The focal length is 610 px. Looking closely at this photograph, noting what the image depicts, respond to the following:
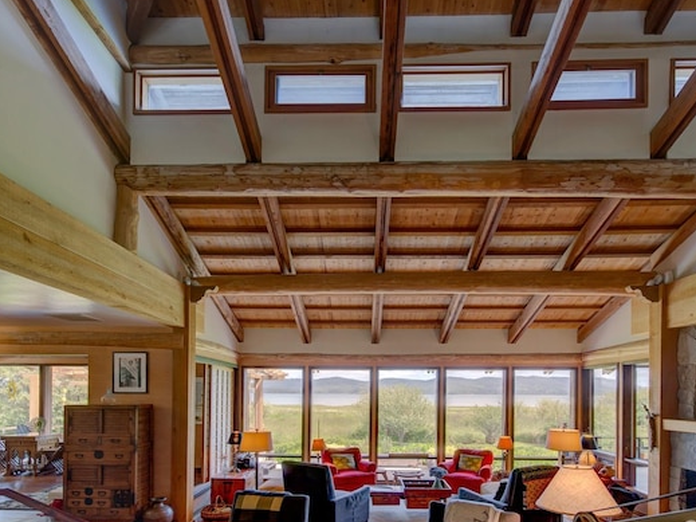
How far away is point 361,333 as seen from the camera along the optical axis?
11.7 meters

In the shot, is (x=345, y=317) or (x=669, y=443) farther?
(x=345, y=317)

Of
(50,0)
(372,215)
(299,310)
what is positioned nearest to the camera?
(50,0)

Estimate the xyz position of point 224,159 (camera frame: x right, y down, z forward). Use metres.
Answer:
(-1.30, -1.07, 6.40)

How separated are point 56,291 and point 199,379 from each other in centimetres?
562

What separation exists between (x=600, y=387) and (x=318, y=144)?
7495 millimetres

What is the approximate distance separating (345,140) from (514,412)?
750 cm

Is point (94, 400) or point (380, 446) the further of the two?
point (380, 446)

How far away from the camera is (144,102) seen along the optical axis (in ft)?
21.7

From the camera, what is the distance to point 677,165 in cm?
587

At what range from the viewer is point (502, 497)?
6.93 meters

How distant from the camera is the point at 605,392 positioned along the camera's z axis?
1053cm

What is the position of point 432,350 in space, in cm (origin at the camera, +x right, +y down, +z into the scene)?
(163, 174, 1167)

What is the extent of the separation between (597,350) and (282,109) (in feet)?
24.2

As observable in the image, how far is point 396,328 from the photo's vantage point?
11.6 metres

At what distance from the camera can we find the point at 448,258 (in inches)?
339

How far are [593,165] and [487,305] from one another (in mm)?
4971

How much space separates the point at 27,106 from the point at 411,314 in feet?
25.6

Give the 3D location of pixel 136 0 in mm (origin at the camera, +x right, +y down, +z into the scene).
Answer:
(-2165, -2658, 6235)

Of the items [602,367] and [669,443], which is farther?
[602,367]

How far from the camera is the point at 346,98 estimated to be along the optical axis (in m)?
6.46

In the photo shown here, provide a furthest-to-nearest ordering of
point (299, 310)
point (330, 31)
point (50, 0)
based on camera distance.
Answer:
point (299, 310), point (330, 31), point (50, 0)

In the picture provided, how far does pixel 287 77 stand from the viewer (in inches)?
259
